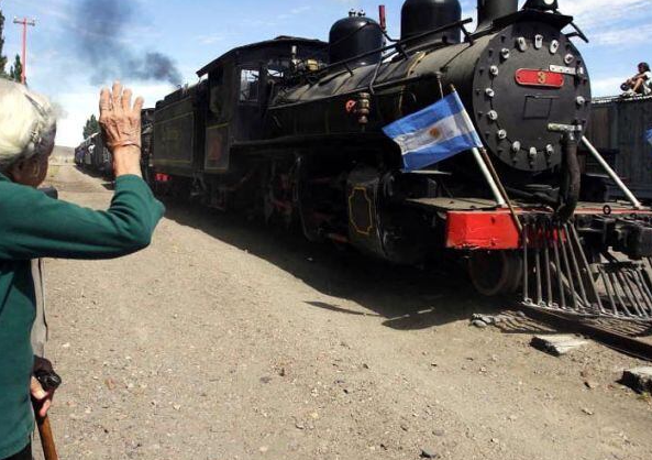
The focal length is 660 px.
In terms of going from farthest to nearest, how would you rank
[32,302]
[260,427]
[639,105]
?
[639,105]
[260,427]
[32,302]

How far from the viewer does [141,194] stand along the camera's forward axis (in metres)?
1.69

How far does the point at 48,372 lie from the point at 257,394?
2316mm

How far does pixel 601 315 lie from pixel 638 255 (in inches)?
26.4

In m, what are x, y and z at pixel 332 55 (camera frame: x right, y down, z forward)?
(0.10, -2.68, 10.17)

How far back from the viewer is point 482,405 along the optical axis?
13.5 feet

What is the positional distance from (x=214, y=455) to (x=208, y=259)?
17.1ft

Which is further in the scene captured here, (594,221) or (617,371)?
(594,221)

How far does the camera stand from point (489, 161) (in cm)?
577

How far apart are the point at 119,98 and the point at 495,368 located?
11.9 ft

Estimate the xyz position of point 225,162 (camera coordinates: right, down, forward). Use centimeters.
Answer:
(-165, -111, 1084)

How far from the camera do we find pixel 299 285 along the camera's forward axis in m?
7.28

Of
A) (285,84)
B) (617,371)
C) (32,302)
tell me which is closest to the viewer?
(32,302)

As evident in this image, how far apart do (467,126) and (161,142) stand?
1241 cm

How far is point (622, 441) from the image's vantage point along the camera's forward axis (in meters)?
3.68

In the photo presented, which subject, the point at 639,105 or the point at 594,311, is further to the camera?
the point at 639,105

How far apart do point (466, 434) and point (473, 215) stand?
1.96 metres

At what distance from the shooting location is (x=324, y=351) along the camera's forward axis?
4897 millimetres

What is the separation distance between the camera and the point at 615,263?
570 centimetres

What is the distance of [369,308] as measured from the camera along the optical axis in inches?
252

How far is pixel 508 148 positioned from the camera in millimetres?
6241

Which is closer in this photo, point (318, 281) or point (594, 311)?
point (594, 311)

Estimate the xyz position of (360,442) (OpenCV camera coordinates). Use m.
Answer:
(0.18, 1.14, 3.57)
